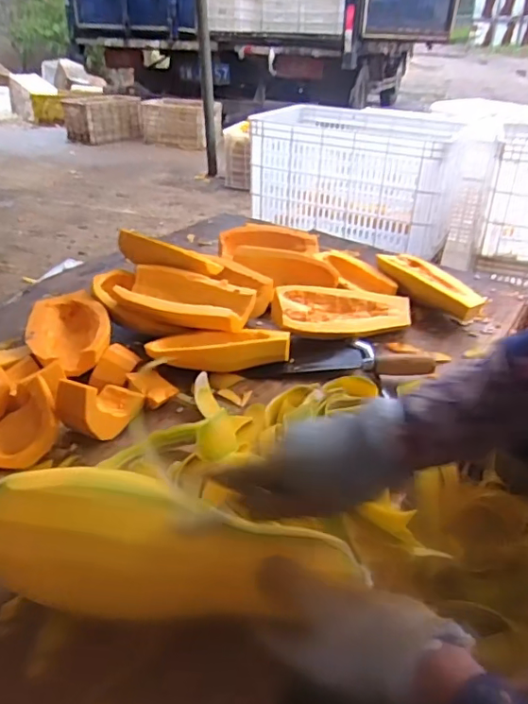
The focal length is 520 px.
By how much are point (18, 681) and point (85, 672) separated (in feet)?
0.164

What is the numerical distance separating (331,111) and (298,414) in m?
1.209

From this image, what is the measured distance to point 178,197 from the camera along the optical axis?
9.212ft

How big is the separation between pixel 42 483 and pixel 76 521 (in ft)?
0.151

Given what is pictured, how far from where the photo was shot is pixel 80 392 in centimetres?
59.8

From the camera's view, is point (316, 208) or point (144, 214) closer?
point (316, 208)

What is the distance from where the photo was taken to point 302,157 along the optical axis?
1.389m

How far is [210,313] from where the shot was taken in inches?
30.45

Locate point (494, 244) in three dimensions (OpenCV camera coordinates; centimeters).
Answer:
(59.8, -28.0, 135.9)

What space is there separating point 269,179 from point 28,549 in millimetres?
1205

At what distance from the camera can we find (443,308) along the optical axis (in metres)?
0.908

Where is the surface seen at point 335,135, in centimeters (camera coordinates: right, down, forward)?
(18.5, -55.6, 134.5)

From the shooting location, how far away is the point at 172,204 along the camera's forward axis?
271.3cm

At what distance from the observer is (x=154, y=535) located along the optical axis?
0.410 metres

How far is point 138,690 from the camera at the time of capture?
41.2cm

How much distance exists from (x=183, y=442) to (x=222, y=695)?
11.01 inches

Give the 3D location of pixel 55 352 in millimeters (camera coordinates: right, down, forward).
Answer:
(-296, 0, 746)

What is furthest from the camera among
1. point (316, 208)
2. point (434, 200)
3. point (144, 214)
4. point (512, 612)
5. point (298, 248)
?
point (144, 214)

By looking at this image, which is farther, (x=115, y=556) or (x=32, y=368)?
(x=32, y=368)

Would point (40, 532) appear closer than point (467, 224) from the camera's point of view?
Yes

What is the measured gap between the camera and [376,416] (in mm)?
385

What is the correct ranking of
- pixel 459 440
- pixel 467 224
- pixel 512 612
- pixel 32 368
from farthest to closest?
pixel 467 224, pixel 32 368, pixel 512 612, pixel 459 440

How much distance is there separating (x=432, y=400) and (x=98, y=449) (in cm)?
42.0
